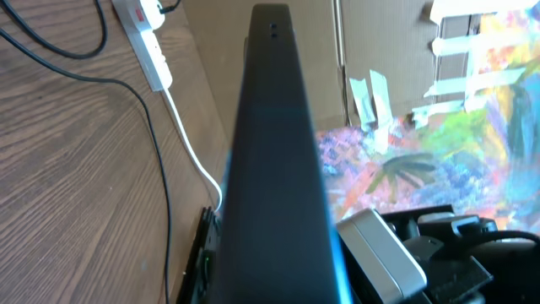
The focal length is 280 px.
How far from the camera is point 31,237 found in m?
0.232

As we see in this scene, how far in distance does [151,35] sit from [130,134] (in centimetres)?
19.2

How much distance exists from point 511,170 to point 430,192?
0.329 meters

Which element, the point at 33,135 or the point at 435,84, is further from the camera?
the point at 435,84

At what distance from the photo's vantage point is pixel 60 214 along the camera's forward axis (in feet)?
0.866

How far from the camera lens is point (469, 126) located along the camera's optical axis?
3.383 ft

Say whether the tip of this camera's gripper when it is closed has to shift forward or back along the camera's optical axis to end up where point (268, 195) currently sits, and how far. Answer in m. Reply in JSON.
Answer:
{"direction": "back", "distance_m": 0.046}

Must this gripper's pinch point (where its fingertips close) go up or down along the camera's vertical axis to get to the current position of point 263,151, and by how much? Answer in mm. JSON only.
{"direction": "up", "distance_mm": 34}

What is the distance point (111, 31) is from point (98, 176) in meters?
0.227

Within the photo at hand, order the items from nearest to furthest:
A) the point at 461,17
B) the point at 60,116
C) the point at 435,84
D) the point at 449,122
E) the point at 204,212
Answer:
the point at 60,116 < the point at 204,212 < the point at 461,17 < the point at 435,84 < the point at 449,122

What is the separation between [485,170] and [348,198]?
569mm

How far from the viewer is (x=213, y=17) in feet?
2.686

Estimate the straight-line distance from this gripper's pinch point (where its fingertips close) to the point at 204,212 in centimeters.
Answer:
56.5

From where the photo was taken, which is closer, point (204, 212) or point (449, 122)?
point (204, 212)

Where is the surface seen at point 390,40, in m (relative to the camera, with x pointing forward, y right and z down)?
(0.877, 0.385, -0.358)

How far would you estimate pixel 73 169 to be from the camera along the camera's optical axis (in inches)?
11.43

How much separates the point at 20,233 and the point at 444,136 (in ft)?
3.951

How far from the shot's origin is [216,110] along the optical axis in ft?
3.076

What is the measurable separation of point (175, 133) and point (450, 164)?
1.066 meters

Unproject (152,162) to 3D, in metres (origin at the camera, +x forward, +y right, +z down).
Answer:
(0.453, -0.196, 0.017)

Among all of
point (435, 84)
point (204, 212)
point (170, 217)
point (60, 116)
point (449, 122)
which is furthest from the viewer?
point (449, 122)

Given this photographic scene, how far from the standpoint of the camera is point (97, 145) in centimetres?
33.3

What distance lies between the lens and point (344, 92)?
0.946 metres

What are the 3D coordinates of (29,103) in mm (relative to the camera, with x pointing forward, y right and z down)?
(254, -227, -46)

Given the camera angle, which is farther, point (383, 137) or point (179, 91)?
point (383, 137)

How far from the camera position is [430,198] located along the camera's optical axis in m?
1.164

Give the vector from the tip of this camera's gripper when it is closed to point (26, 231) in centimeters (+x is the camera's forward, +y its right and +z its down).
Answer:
(13.4, -20.6, 3.3)
